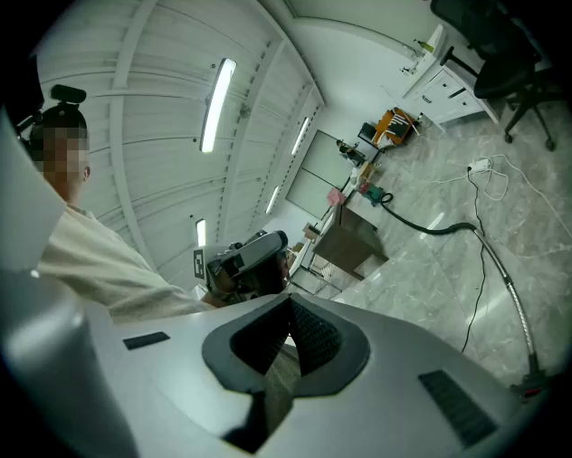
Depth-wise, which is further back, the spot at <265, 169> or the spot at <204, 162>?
The spot at <265, 169> sits farther back.

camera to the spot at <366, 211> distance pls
The spot at <366, 211> sits about 9 feet away.

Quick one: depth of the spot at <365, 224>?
I'd say 6 feet.

